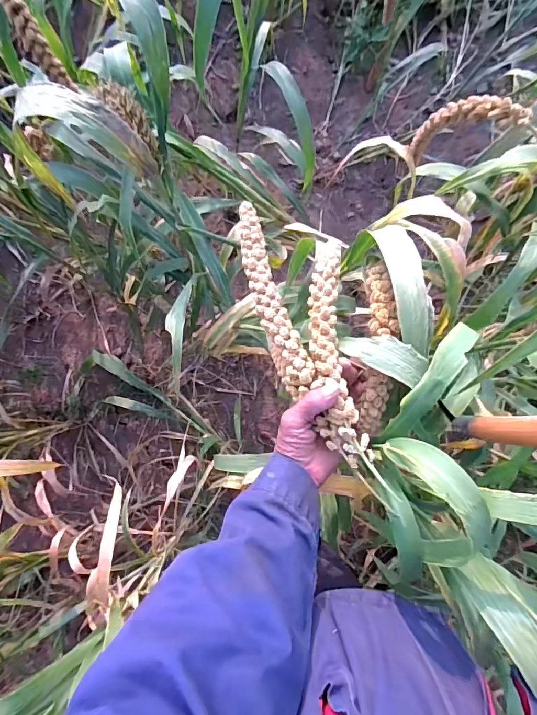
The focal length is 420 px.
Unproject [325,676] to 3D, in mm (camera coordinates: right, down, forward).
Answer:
(46, 258, 317)

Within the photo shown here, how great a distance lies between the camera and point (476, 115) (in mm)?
507

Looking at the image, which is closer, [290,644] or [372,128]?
[290,644]

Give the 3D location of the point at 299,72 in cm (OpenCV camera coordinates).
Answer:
(9.3, -86.4, 134.1)

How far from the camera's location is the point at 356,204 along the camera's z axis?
131.1cm

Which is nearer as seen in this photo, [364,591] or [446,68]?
[364,591]

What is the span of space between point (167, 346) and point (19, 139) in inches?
30.84

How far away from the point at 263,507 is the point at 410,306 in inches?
9.18

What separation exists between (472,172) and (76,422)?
106.3cm

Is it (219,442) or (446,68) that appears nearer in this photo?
(219,442)

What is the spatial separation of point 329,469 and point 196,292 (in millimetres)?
463

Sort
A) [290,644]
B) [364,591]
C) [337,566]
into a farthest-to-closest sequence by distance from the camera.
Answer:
[337,566] → [364,591] → [290,644]

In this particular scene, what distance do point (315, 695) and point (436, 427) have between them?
34.6 cm

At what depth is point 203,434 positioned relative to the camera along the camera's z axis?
114.0 cm

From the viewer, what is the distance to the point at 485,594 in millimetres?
359

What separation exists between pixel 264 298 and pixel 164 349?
84.1 centimetres

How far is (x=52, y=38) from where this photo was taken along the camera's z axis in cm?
58.7

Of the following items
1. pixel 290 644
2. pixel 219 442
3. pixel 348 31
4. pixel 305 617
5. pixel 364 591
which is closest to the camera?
pixel 290 644

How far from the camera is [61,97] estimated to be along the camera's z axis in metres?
0.395

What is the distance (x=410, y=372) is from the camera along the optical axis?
1.314 feet

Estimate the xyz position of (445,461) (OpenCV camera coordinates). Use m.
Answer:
(0.137, 0.082, 0.322)

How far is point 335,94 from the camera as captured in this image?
4.379 feet

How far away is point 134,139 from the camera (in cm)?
44.5
